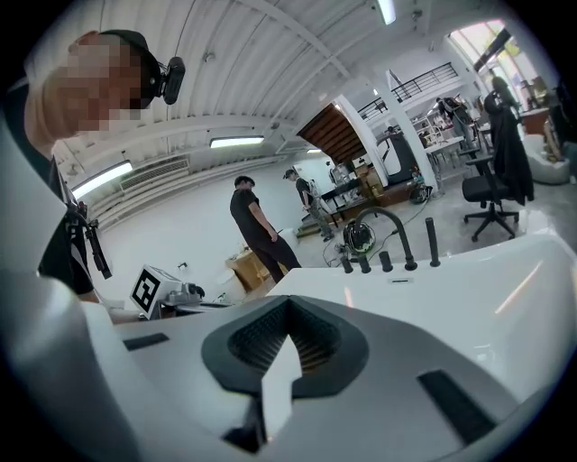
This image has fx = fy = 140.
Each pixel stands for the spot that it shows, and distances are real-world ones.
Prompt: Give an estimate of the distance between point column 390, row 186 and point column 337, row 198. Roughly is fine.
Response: 134 cm

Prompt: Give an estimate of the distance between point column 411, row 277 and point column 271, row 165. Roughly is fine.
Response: 451 cm

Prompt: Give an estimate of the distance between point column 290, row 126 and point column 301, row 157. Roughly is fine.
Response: 173 cm

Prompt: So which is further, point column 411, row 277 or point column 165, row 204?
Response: Point column 165, row 204

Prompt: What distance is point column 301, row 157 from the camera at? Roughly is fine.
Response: 456 cm

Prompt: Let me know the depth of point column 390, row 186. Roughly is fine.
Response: 267 cm

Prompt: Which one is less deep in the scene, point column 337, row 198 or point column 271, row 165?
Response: Point column 337, row 198

